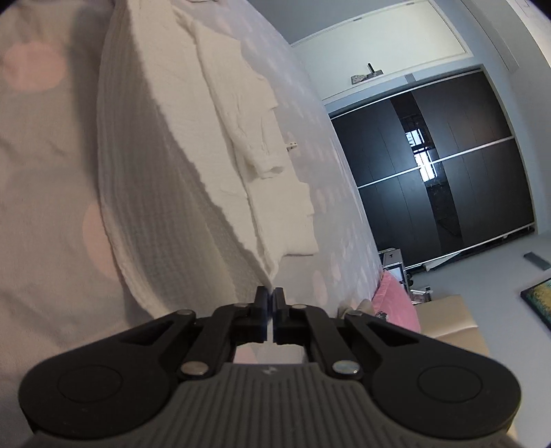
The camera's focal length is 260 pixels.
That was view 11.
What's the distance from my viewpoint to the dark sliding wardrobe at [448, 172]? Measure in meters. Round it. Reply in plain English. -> 2.1m.
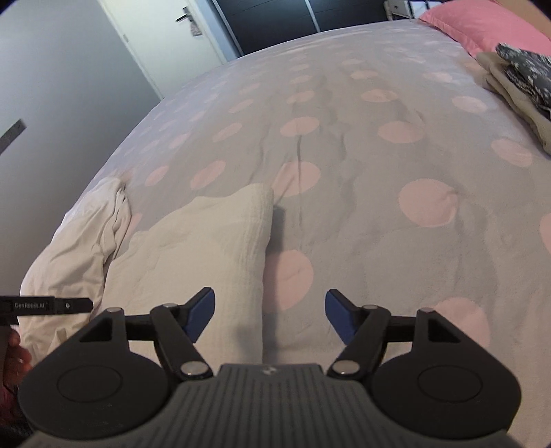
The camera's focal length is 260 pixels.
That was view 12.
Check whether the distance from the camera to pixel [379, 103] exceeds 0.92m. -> No.
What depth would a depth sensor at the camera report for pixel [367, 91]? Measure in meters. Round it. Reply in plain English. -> The depth is 0.4m.
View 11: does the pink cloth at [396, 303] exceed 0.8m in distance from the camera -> Yes.
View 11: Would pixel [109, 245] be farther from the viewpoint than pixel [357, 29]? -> No.
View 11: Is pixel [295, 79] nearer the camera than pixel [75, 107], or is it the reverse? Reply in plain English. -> Pixel [75, 107] is nearer.
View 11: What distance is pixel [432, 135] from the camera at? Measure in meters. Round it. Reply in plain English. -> 2.1m.
